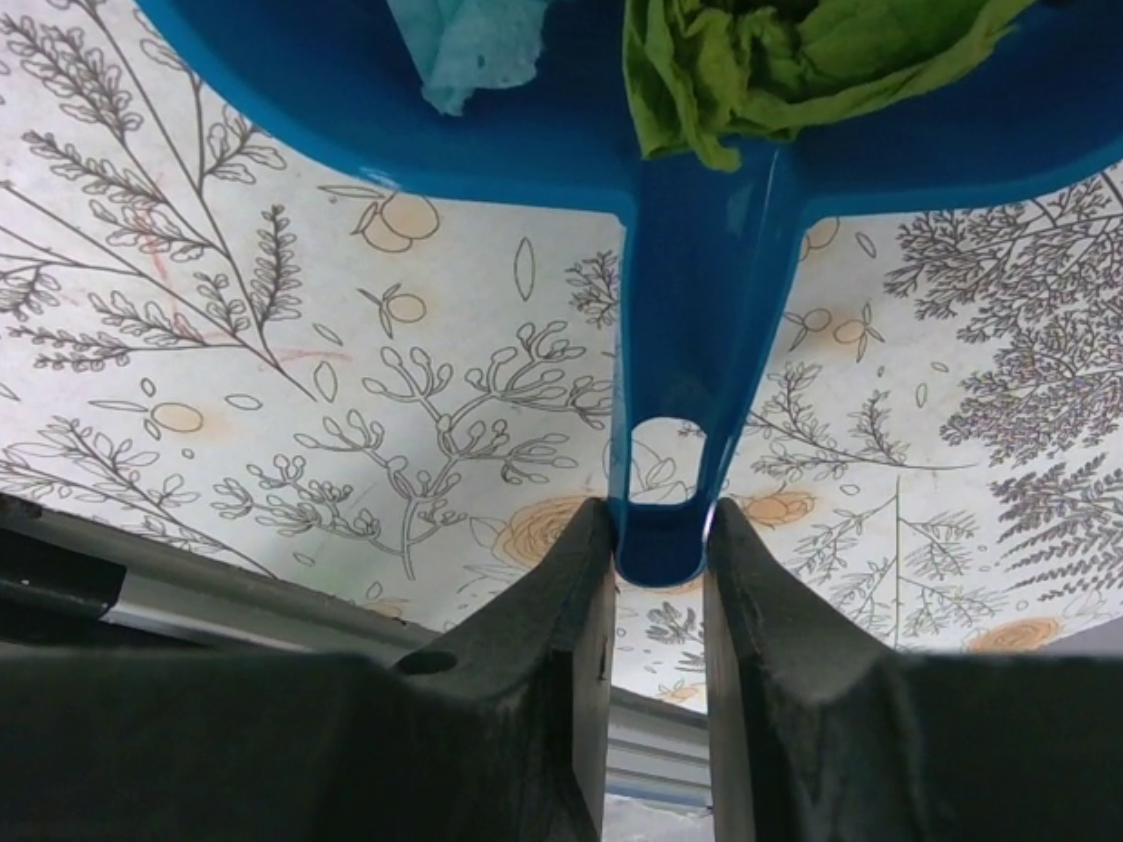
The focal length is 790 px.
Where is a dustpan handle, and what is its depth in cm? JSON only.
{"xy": [712, 242], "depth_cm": 9.8}
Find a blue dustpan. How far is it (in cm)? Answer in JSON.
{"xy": [1113, 57], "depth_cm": 8.8}
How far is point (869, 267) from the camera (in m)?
0.153
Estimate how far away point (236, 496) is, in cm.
17.7
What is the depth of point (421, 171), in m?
0.081
